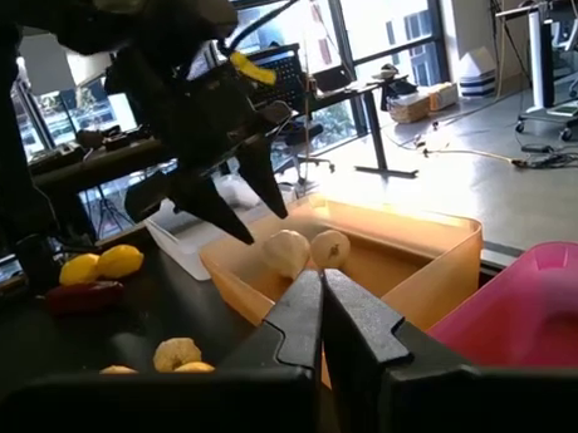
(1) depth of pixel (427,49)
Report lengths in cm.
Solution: 528.1 cm
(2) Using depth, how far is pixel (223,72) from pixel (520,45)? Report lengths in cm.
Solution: 597.2 cm
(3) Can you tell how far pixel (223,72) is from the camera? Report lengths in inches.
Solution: 13.1 in
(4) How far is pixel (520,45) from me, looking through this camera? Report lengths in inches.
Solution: 201.1 in
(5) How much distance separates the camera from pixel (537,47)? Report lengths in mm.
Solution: 3499 mm
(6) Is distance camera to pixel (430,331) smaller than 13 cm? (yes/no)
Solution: no
